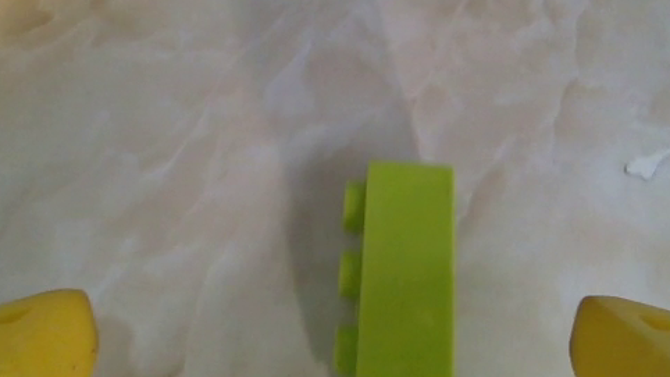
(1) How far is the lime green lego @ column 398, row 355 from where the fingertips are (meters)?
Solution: 0.022m
